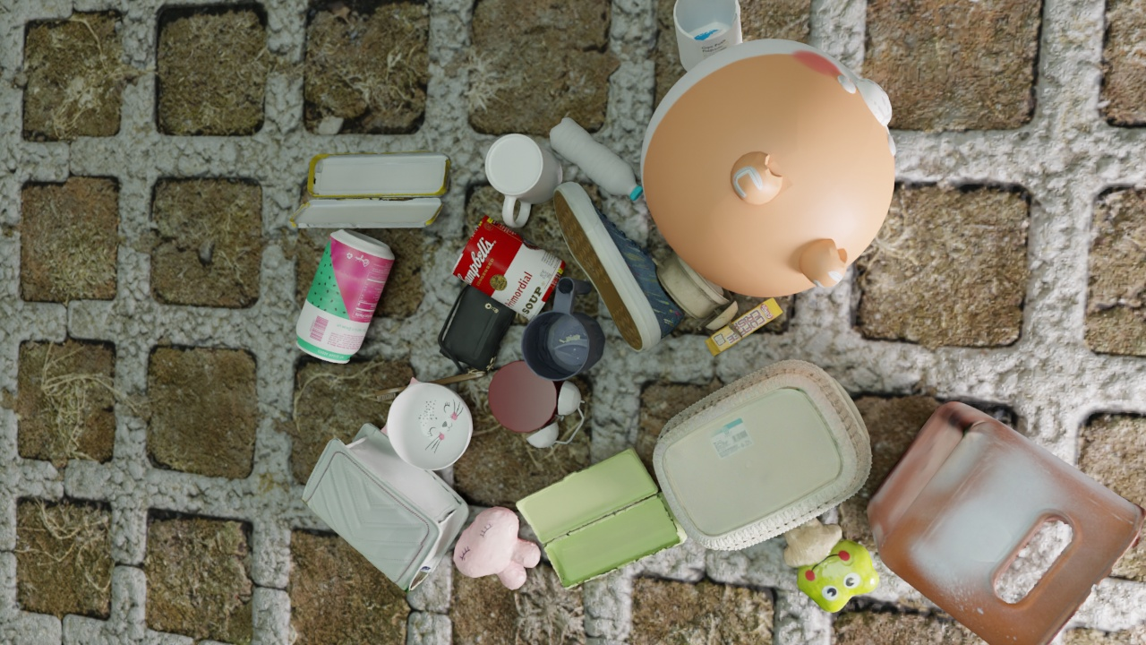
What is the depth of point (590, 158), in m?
1.008
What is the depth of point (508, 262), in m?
0.981
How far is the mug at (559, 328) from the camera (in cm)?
101.4
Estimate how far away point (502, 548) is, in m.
1.050
